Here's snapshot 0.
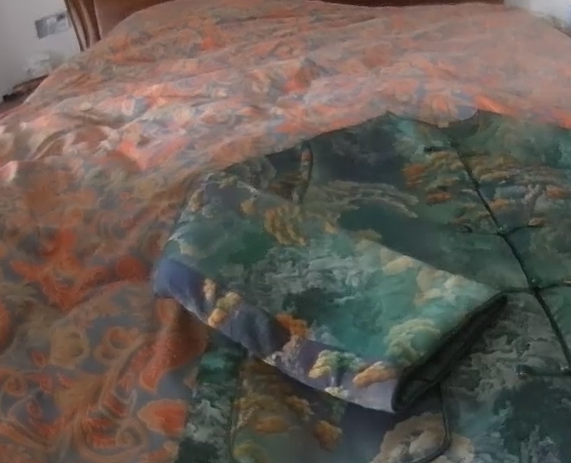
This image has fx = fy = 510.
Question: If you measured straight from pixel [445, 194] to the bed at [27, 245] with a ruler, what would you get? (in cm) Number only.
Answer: 47.7

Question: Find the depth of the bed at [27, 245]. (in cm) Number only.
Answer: 55.0

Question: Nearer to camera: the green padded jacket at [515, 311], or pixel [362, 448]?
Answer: pixel [362, 448]

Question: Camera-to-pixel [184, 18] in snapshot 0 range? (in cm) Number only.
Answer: 162.0

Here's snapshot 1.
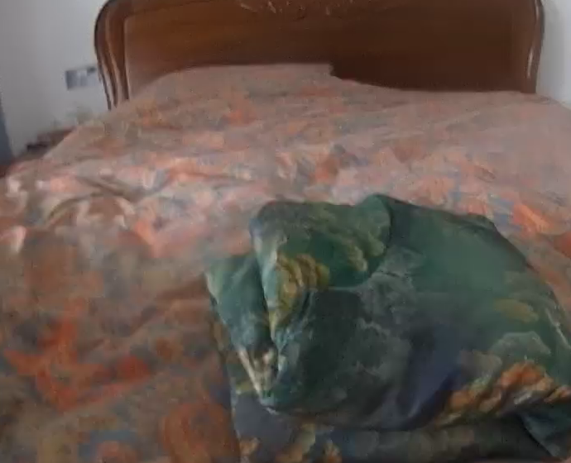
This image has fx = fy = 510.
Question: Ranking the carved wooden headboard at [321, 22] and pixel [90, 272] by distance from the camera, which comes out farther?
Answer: carved wooden headboard at [321, 22]

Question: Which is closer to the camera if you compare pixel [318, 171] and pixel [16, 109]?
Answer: pixel [318, 171]

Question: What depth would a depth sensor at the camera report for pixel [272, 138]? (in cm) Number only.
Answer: 119.5

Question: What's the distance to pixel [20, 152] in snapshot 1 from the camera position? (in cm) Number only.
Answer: 217.2

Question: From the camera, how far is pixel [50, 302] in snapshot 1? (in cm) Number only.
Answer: 52.1

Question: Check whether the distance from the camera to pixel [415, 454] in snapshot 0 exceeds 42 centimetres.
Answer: No.

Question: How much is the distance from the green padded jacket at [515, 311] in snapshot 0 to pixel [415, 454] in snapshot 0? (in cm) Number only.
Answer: 14.8

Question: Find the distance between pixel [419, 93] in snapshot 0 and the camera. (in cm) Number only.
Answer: 82.7

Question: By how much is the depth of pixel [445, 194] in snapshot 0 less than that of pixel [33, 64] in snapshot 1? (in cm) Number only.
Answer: 149.6

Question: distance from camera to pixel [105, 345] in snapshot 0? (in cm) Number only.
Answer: 43.0

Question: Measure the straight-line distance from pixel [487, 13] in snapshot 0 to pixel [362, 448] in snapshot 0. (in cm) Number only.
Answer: 173.3

